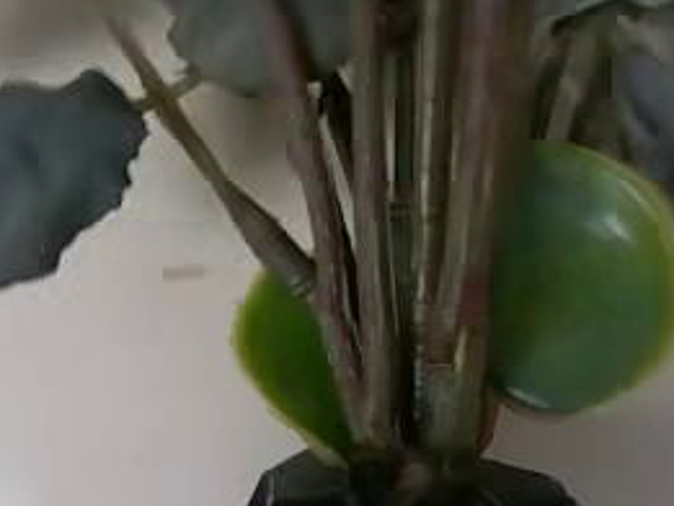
Q1. Measure how far the pink rose bouquet at <411, 285> and the spot at <365, 47> are from each other.
A1. 21 mm.

Q2. Checking: how far is the pink rose bouquet at <411, 285> from my camera right now?
Options: 340 mm | 663 mm | 90 mm | 174 mm
A2. 90 mm

Q3. Give the depth of the spot at <104, 107> relative to the camera.
Options: 227 mm | 117 mm
A3. 117 mm

Q4. Is the spot at <42, 138> nearer the camera than the spot at <432, 120> is?
Options: Yes | No
A4. No

Q5. How far would I have to move to get from the spot at <422, 3> to the spot at <432, 120> in a straight line?
A5. 10 mm.

Q6. Please estimate how far the spot at <326, 42> lies from the spot at <313, 481>.
Options: 86 mm | 58 mm | 39 mm | 128 mm
A6. 39 mm

